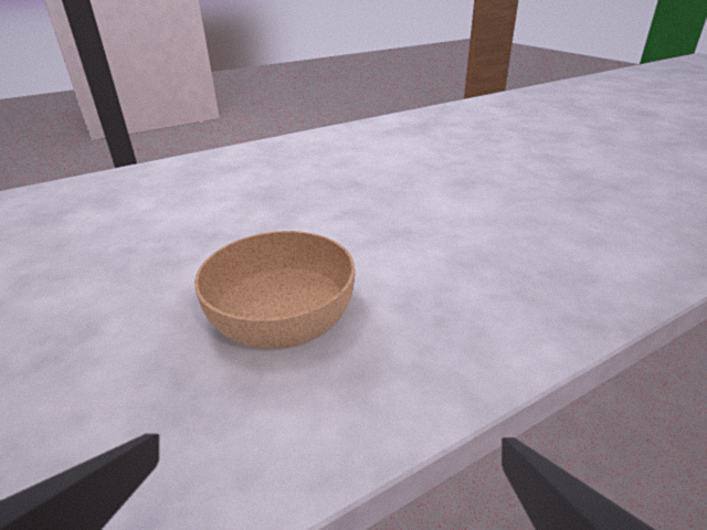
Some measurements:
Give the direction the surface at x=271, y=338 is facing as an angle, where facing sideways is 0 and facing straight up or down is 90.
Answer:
~14°
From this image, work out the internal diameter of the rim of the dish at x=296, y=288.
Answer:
~111 mm
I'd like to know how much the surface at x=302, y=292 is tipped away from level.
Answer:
~0°
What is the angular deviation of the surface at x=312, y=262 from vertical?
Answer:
~25°
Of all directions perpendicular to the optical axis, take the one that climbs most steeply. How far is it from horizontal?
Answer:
~56°
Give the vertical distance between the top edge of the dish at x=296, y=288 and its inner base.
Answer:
~31 mm
